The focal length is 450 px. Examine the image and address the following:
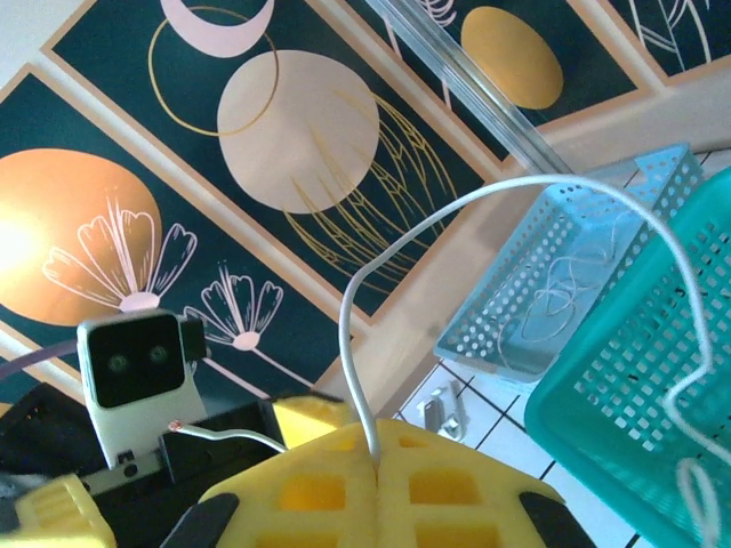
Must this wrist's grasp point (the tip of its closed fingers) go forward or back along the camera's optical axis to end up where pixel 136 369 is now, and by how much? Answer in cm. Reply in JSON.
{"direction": "forward", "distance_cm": 12.1}

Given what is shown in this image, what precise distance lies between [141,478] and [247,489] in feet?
0.586

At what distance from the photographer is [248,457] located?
0.763 feet

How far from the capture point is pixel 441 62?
71.7 cm

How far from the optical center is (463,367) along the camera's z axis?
1.630 ft

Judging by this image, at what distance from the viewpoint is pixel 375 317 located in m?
0.767

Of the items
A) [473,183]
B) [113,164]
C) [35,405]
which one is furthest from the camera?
[473,183]

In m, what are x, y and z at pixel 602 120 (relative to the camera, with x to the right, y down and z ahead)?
(0.329, -0.219, 0.620)

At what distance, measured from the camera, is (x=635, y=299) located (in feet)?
1.105

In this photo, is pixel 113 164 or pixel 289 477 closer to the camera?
pixel 289 477

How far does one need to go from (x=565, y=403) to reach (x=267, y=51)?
63.7 centimetres

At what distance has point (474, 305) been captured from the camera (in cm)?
58.6

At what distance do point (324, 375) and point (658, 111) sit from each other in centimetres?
60.1

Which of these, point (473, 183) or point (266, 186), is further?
point (473, 183)

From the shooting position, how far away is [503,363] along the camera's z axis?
22.48 inches

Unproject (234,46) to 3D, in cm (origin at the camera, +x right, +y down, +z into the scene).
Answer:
(-19.6, -35.0, 67.4)

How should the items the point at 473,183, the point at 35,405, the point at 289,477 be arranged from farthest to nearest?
the point at 473,183 → the point at 35,405 → the point at 289,477

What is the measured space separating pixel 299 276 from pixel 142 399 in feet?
1.720

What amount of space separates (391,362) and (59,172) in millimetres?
585

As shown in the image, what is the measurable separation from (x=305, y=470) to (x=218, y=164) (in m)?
0.687

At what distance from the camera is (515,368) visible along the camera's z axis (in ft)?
1.793

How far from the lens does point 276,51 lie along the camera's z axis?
2.254ft

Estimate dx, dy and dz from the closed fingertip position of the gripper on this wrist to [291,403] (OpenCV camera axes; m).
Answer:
(-0.039, 0.029, 0.134)

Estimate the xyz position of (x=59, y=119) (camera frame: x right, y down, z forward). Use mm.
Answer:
(-434, -227, 635)

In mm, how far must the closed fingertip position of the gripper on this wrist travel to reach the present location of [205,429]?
156

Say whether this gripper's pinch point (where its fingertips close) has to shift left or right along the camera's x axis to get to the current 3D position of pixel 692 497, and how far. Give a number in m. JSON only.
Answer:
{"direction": "right", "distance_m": 0.220}
